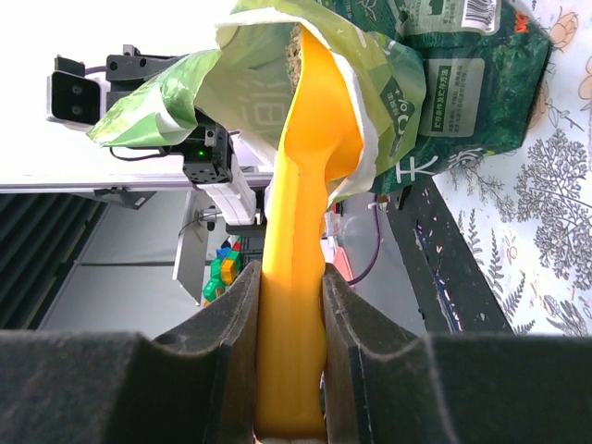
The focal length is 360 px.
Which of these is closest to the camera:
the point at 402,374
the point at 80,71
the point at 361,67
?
the point at 402,374

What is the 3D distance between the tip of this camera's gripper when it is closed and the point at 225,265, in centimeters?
286.2

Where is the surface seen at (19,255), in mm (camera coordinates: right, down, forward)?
(-2346, 252, 3049)

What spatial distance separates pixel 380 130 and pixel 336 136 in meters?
0.040

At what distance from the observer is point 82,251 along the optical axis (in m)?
3.647

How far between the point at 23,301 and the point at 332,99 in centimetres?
375.9

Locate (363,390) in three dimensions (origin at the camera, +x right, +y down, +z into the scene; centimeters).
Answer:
(1.0, 2.4, 5.3)

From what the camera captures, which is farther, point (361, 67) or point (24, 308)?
point (24, 308)

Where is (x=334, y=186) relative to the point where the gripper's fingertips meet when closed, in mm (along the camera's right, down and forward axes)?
(19, -38, 22)

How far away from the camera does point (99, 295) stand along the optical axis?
129.79 inches

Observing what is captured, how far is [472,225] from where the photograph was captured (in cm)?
28.1

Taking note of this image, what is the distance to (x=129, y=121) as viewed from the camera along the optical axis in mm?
206

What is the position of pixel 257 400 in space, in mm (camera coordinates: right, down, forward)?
(-11, 49, 101)

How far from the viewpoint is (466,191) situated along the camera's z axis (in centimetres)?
28.8

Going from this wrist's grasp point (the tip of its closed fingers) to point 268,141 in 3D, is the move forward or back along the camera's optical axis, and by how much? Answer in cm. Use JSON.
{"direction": "forward", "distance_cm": 5.7}

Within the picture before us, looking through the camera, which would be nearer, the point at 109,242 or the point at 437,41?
the point at 437,41

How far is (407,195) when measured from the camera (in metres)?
0.434

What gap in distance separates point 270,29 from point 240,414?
17.7 cm

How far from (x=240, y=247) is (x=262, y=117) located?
292.0cm

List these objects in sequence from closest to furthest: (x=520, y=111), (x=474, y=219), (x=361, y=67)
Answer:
(x=361, y=67), (x=520, y=111), (x=474, y=219)

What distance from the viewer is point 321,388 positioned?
0.111m

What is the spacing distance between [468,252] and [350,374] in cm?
26.8

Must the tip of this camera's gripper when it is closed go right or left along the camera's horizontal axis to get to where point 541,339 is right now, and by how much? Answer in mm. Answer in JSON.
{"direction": "right", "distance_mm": 25}

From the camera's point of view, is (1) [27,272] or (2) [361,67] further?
(1) [27,272]

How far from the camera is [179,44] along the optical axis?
692 millimetres

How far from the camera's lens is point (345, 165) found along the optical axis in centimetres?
16.8

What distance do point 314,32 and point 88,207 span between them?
4325 mm
